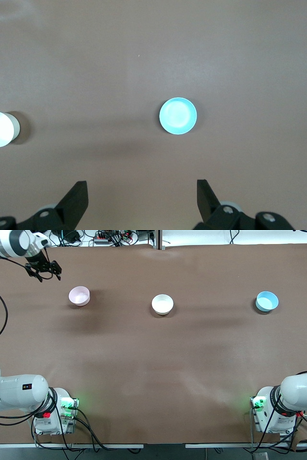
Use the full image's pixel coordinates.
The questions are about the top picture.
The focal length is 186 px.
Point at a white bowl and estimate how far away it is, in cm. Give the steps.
Pixel: (4, 129)
Edges: (10, 114), (10, 142)
Span in the image = 142 - 114 = 28 px
True span ≈ 9.5 cm
Distance = focal length × true span / span in the image = 186 × 9.5 / 28 = 63.1 cm
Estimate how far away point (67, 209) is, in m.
0.115
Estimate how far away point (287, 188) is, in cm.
66.7
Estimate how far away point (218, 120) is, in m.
0.641
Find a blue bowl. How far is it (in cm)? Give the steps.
Pixel: (177, 116)
Edges: (159, 115), (196, 115)
Span in the image = 196 - 159 = 37 px
True span ≈ 12.5 cm
Distance = focal length × true span / span in the image = 186 × 12.5 / 37 = 62.8 cm
